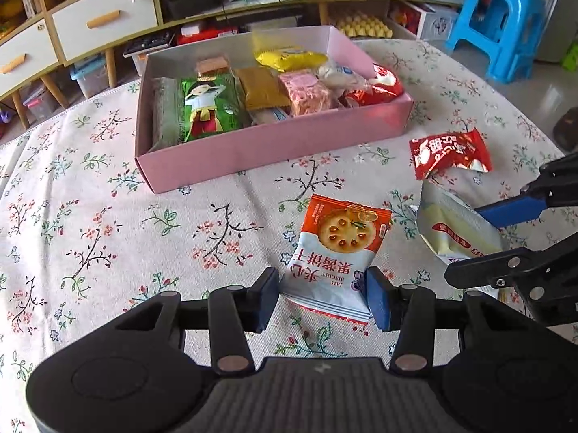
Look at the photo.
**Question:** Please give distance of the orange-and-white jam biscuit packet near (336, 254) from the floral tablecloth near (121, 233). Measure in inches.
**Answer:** 6.9

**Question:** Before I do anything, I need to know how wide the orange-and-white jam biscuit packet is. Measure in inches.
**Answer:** 1.6

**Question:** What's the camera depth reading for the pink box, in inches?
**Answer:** 9.6

